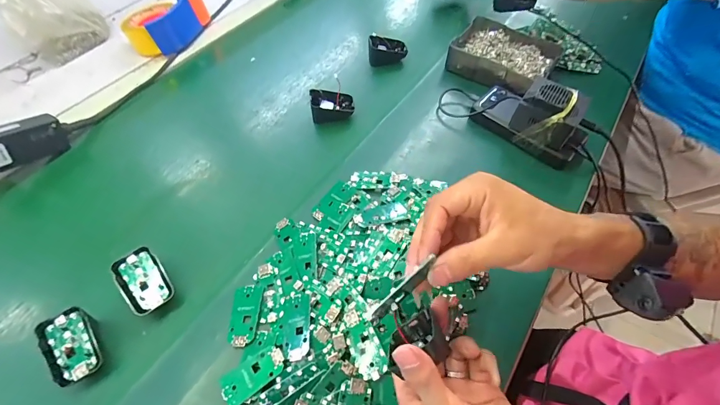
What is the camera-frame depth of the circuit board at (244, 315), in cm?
37.3
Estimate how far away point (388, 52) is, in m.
0.611
